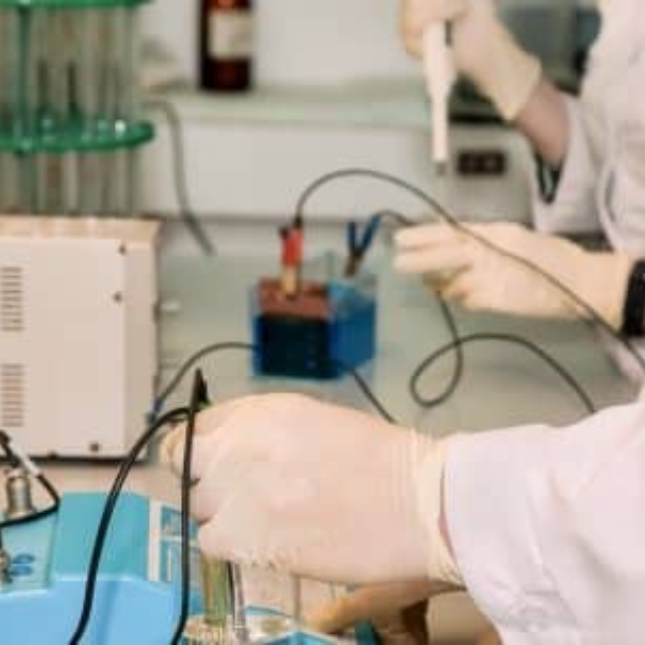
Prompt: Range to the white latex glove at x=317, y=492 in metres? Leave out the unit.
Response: 1.66

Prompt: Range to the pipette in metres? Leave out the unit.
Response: 2.51

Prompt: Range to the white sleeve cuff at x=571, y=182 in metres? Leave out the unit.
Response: 2.63

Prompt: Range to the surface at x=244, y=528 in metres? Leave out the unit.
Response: 1.67

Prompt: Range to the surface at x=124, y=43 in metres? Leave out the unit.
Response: 2.63

